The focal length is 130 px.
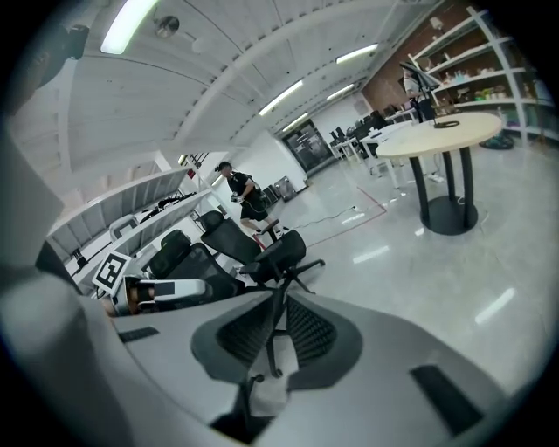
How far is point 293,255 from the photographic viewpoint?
0.977 m

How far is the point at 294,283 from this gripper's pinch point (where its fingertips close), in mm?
1358

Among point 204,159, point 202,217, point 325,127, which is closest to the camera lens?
point 202,217

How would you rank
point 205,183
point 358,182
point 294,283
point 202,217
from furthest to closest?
point 358,182, point 205,183, point 294,283, point 202,217

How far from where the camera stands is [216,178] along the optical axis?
4837 mm

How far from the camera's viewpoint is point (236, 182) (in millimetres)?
2181

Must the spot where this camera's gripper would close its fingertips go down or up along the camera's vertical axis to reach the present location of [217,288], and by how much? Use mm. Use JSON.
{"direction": "down", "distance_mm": 418}

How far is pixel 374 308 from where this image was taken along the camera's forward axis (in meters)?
0.690

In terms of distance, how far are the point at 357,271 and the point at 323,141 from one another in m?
5.761

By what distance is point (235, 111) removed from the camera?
7.562 feet

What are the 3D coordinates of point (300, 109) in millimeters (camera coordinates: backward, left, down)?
(-4081, -641, -4551)

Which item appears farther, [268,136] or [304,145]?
[304,145]

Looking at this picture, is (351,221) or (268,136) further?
(268,136)

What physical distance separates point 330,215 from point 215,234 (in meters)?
1.751

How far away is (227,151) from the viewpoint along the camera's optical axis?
344.8cm

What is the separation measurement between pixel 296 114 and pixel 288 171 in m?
2.373

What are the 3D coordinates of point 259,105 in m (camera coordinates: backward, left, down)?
(-2.619, 0.604, -3.107)

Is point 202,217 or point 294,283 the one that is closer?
point 202,217

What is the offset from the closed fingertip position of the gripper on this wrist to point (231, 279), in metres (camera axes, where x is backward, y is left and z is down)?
(-0.857, 0.411, 0.372)

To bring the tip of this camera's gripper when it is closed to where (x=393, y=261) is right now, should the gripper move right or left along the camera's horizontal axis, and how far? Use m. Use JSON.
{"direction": "right", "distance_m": 0.875}

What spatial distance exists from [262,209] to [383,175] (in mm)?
2314

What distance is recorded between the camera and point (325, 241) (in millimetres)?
1637

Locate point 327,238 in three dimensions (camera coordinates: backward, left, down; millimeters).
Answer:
(-1656, -579, 159)

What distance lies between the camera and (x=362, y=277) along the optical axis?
934mm

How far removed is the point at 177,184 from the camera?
1.533 m

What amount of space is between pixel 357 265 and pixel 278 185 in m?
4.564

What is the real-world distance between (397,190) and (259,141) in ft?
15.597
